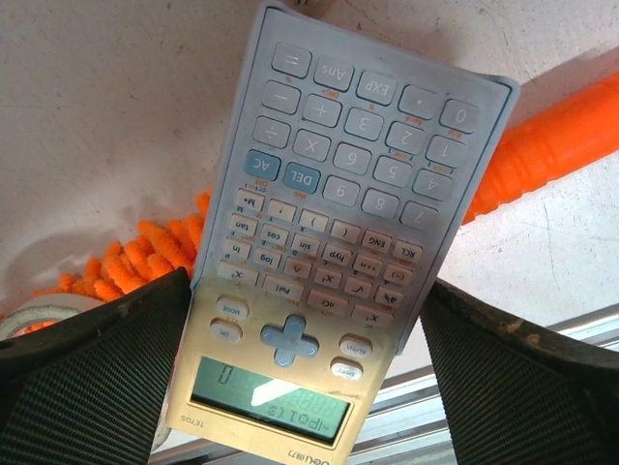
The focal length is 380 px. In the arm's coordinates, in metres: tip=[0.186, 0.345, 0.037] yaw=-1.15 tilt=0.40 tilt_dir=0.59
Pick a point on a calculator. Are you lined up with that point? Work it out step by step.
Calculator: at (329, 223)
Spot straight below the gripper: (304, 281)
Gap right in the image ≈ 0.009 m
Gap up in the image ≈ 0.031 m
Image right, in the arm's axes = (cos(yaw), sin(yaw)) = (cos(-1.15), sin(-1.15)) = (0.408, -0.913)
Image up, in the arm's axes = (-sin(yaw), cos(yaw)) = (0.913, 0.408)
Move = gap right * image right + gap up * image up = 0.009 * (0.408, -0.913) + 0.031 * (0.913, 0.408) = (0.032, 0.004) m
Target = tip + move = (0.186, 0.345) + (0.032, 0.004) = (0.218, 0.349) m
Distance to move = sqrt(0.032^2 + 0.004^2) = 0.032 m
Lined up (within 0.02 m)? 0.032 >= 0.02, so no
